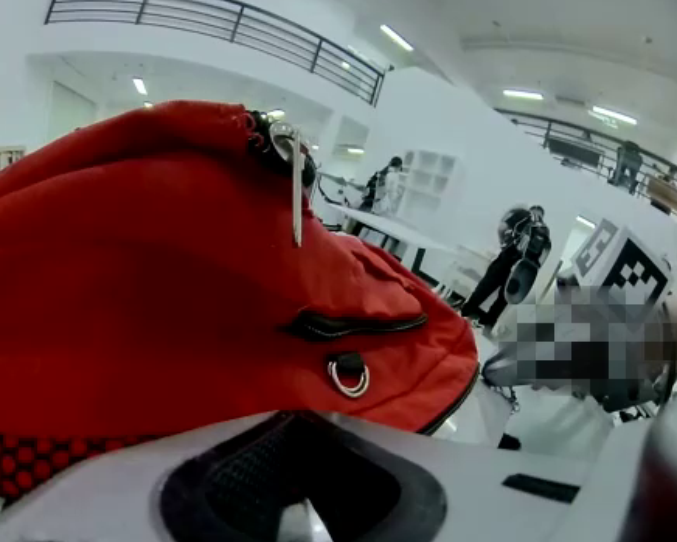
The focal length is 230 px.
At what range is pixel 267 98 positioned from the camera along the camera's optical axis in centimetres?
370.1

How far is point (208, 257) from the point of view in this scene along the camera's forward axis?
0.193 ft

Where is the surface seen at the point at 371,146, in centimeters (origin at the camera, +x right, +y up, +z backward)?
(66.3, 228.8, -418.8)

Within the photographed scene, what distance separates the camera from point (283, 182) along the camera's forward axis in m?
0.089

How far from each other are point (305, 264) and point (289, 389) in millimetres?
57

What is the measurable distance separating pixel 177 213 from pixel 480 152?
397.8 centimetres

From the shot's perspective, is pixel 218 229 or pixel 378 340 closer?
pixel 218 229

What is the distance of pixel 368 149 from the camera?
4.229 meters

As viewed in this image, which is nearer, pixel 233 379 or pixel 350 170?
pixel 233 379

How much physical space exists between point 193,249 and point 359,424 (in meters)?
0.091

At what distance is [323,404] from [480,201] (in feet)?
12.000

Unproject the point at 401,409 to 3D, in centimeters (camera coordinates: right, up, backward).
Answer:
(4.3, -8.7, -13.7)

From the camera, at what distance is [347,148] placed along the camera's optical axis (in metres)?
4.569

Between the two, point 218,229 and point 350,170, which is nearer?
point 218,229

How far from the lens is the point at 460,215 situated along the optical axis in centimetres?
319.5

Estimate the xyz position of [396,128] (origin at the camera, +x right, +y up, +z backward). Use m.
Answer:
(1.065, 2.470, -3.847)

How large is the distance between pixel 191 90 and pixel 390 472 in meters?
5.351

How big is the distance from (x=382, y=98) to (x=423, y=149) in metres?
1.504

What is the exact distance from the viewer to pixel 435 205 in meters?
3.423

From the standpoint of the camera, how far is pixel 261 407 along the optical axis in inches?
3.13

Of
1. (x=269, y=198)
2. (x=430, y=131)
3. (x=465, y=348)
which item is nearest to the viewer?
(x=269, y=198)

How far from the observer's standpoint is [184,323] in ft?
0.202

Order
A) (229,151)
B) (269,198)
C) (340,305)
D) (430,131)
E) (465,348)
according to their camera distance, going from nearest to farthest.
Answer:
1. (229,151)
2. (269,198)
3. (340,305)
4. (465,348)
5. (430,131)
